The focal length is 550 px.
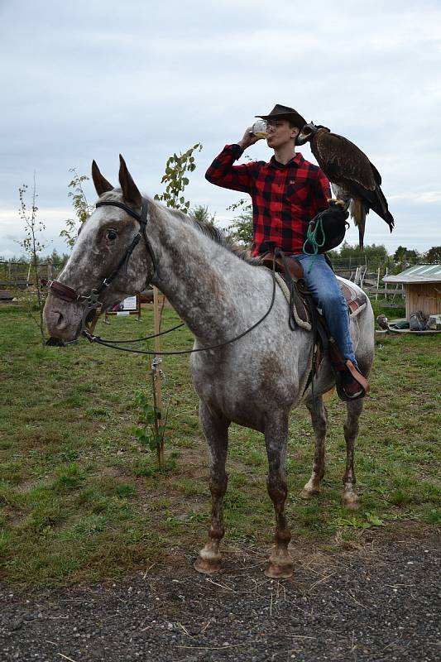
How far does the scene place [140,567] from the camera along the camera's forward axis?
4012 millimetres

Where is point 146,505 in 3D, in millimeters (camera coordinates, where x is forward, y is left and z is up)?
(5074, 691, -1616)

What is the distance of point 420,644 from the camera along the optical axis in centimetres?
318

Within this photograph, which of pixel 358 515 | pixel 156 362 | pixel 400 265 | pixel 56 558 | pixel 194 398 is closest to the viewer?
pixel 56 558

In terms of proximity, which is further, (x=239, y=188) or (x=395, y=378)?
(x=395, y=378)

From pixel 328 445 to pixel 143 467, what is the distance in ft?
7.63

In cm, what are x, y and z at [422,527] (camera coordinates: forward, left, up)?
(466, -172, -168)

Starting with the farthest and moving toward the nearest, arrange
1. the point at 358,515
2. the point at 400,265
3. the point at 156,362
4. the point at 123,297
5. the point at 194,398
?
the point at 400,265
the point at 194,398
the point at 156,362
the point at 358,515
the point at 123,297

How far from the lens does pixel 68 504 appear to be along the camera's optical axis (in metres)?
5.02

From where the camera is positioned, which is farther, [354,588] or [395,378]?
[395,378]

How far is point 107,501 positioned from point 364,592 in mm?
2427

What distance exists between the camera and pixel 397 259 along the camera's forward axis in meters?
29.7

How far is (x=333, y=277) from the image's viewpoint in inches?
166

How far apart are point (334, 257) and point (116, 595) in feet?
118

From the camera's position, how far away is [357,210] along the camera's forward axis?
4285mm

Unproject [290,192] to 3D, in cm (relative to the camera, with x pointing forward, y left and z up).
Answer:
(407, -52, 103)

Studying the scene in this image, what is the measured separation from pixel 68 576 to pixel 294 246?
9.61 ft

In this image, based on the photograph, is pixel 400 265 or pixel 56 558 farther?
pixel 400 265

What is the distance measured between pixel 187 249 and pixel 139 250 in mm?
350

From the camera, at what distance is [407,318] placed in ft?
54.1

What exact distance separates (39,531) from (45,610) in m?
1.04

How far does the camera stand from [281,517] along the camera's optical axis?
3936mm

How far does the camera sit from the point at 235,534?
453 cm
